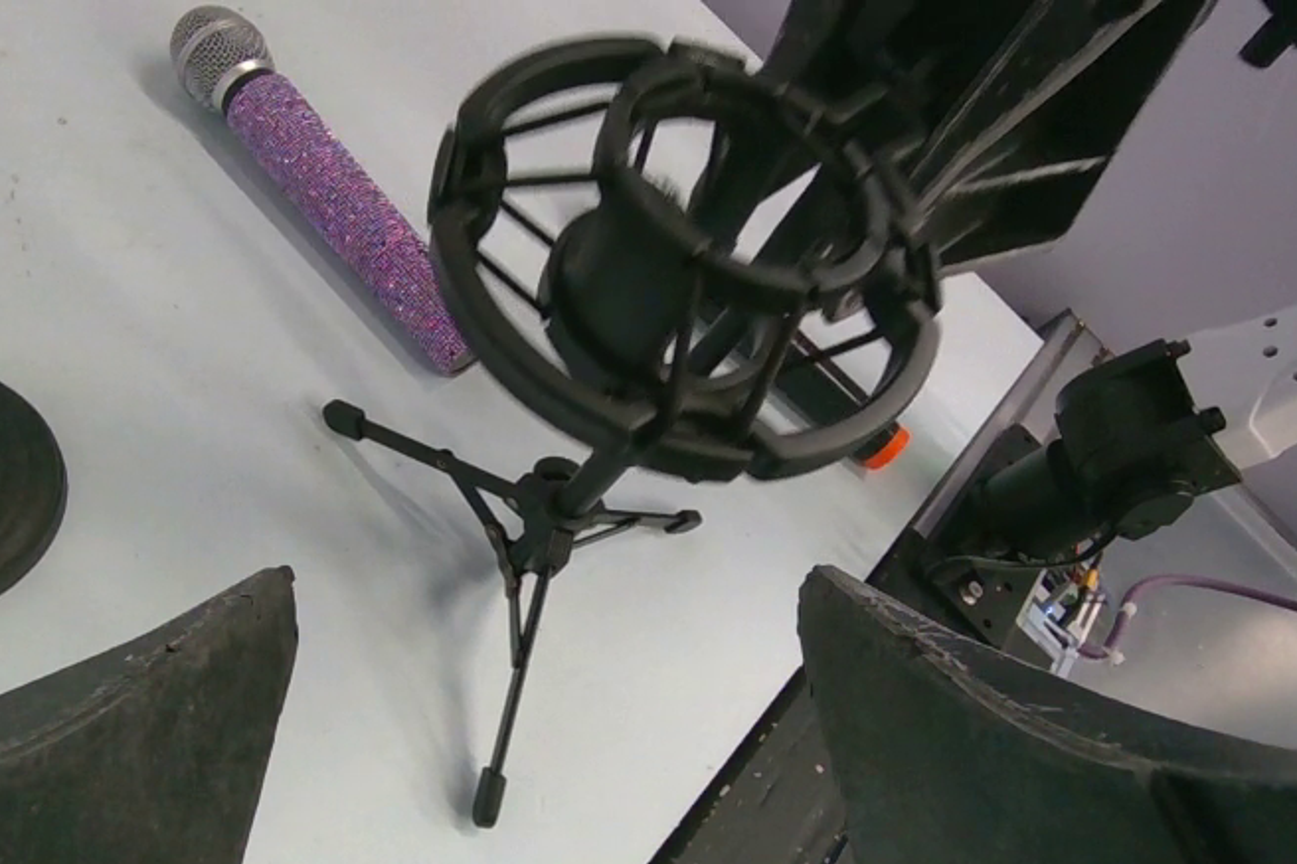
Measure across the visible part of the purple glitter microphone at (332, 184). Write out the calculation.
True size ≈ 3.9 cm
Endpoints: (300, 214), (356, 164)
Apparent size = √((356 - 300)² + (214 - 164)²) = 75 px
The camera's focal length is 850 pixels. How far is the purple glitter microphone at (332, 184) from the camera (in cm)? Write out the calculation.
Depth = focal length · true size / apparent size = 850 · 3.9 / 75 = 44.2 cm
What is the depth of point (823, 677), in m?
0.134
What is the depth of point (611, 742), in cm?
38.6
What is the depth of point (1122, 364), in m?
0.471
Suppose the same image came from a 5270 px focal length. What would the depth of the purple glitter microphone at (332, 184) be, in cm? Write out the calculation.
Depth = focal length · true size / apparent size = 5270 · 3.9 / 75 = 274.0 cm
